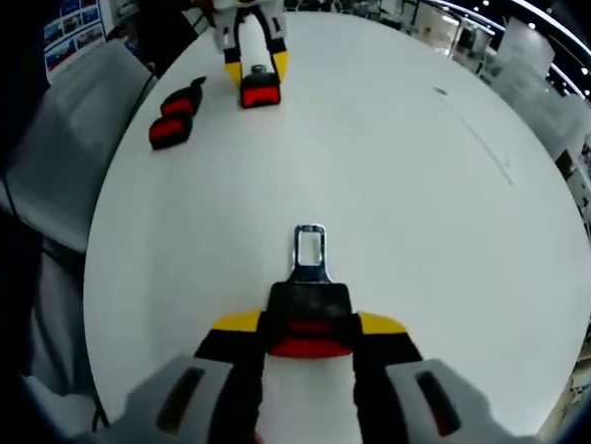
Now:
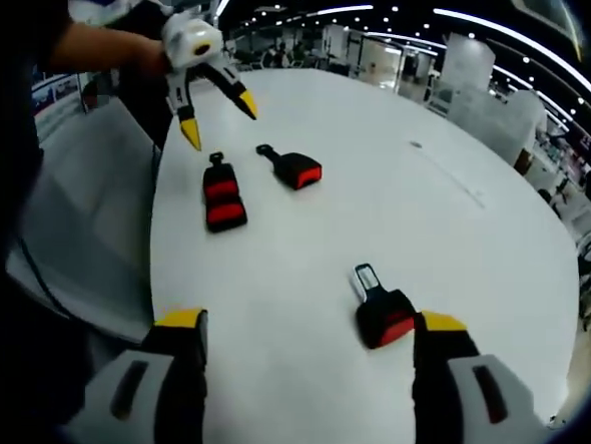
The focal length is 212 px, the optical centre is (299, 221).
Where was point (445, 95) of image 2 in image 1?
[495, 71]
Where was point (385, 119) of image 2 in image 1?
[414, 64]
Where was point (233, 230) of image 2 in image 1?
[172, 148]
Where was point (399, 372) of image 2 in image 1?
[283, 372]
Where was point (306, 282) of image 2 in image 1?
[212, 209]
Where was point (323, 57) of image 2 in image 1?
[373, 11]
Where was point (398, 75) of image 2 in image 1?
[453, 45]
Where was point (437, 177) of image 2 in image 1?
[458, 131]
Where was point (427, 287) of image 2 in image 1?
[385, 262]
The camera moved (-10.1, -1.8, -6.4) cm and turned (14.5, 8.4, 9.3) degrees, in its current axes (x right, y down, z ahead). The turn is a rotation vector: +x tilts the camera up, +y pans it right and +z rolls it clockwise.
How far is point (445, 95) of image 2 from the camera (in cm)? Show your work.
Match in image 1: (495, 71)
Lens distortion: too large to triangulate
Estimated depth ~ 181.5 cm
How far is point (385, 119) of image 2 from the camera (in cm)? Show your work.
Match in image 1: (414, 64)
Lens distortion: too large to triangulate
Estimated depth ~ 61.0 cm
